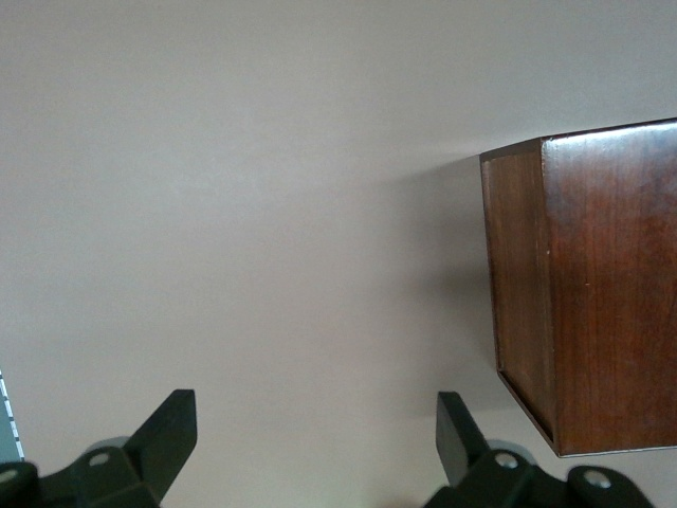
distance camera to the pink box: not in this picture
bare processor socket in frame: no
